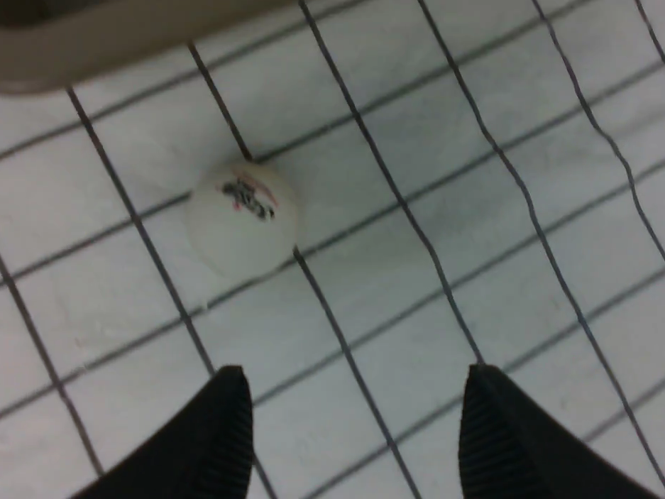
The ball is roughly 38mm across.
The z-distance from the camera to the ball is 210mm.
